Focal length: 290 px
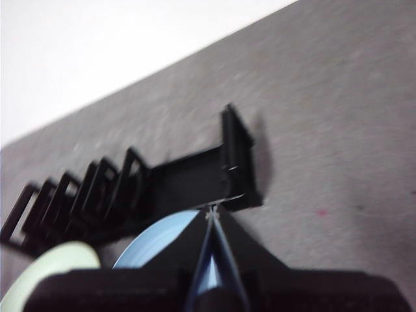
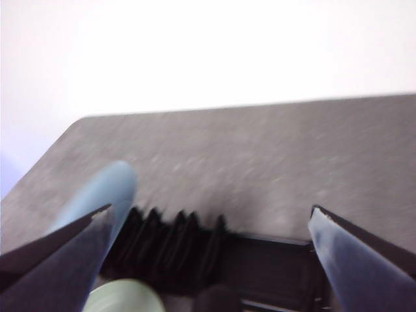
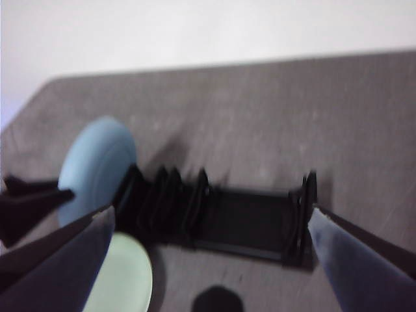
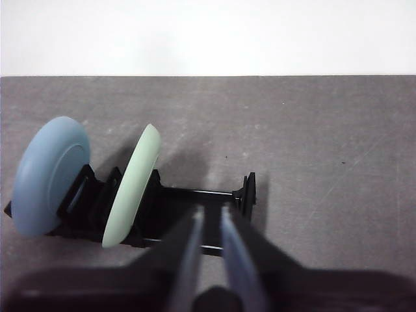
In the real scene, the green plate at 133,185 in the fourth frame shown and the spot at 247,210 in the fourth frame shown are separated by 17.0 cm, point to point.
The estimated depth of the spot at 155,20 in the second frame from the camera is 71.5 cm.
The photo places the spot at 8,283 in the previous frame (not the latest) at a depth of 7.0 cm.
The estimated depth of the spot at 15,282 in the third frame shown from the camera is 7.2 cm.
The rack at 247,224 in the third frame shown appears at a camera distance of 46.5 cm.
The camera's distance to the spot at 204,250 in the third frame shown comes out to 46.1 cm.
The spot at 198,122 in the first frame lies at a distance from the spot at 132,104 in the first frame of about 25.0 cm.
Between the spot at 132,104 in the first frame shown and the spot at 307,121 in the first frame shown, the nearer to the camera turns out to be the spot at 307,121 in the first frame shown.
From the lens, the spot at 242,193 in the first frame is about 34.6 cm away.
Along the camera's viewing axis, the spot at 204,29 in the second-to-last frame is 71.6 cm out.
